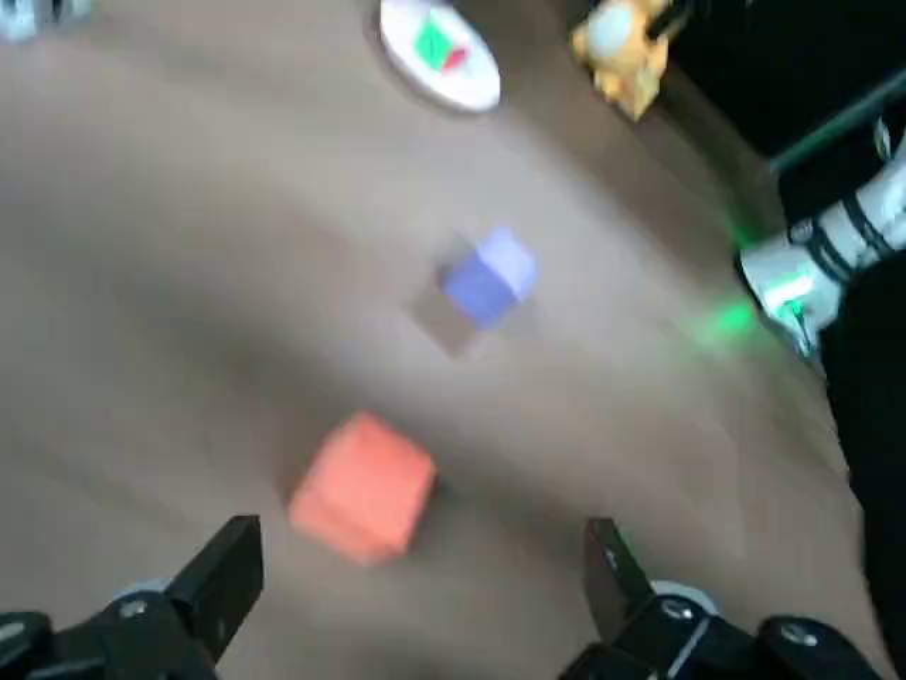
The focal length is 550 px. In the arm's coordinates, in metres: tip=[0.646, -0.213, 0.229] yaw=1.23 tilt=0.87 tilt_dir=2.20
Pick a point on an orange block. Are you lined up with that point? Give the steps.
Orange block: pixel (363, 486)
Going straight down, the gripper lands at: (228, 605)
Error right in the picture ≈ 0.053 m
Error up in the picture ≈ 0.066 m
Picture right, in the arm's axes = (cos(yaw), sin(yaw)) = (cos(1.23), sin(1.23)) = (0.334, 0.942)
Picture up, in the arm's axes = (-sin(yaw), cos(yaw)) = (-0.942, 0.334)
Move = error right · picture right + error up · picture up = 0.053 · (0.334, 0.942) + 0.066 · (-0.942, 0.334) = (-0.044, 0.072) m
Goal = tip + move = (0.646, -0.213) + (-0.044, 0.072) = (0.602, -0.141) m
Distance to move = √((-0.044)² + 0.072²) = 0.084 m
Lined up (within 0.02 m)? 0.084 ≥ 0.02, so no
